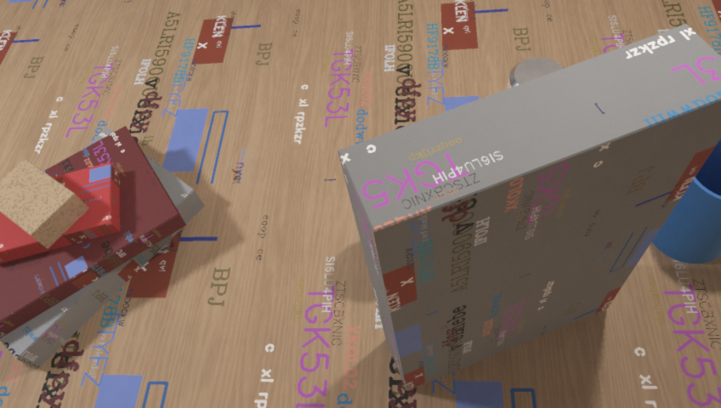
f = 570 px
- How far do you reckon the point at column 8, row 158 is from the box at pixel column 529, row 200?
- approximately 69.4 centimetres
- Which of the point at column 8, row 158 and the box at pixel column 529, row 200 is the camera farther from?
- the point at column 8, row 158
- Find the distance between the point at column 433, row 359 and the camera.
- approximately 46.5 centimetres
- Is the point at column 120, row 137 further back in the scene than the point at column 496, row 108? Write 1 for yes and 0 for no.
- 1
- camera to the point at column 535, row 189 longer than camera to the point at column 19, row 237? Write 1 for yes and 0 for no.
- 0
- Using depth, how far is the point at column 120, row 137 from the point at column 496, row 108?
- approximately 49.5 centimetres
